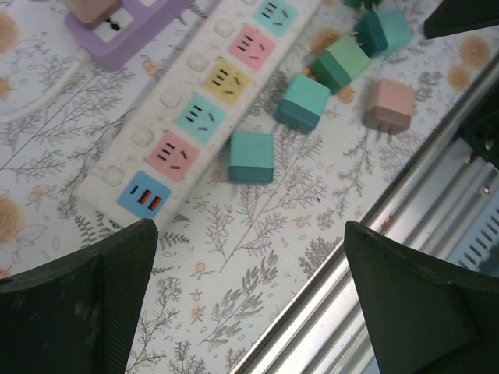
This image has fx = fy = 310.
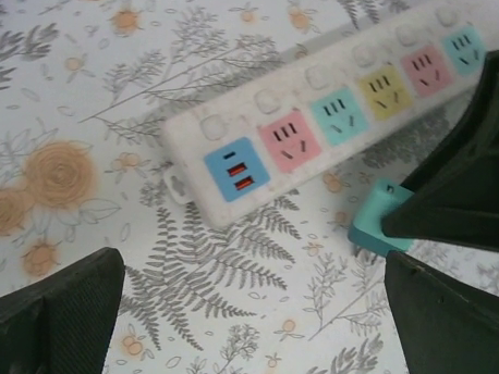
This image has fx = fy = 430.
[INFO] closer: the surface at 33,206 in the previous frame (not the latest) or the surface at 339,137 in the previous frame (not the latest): the surface at 33,206 in the previous frame (not the latest)
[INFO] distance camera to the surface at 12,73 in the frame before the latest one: 28.0 centimetres
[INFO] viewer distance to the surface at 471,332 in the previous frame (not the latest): 6.3 centimetres
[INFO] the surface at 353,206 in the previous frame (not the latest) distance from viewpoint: 31.8 centimetres
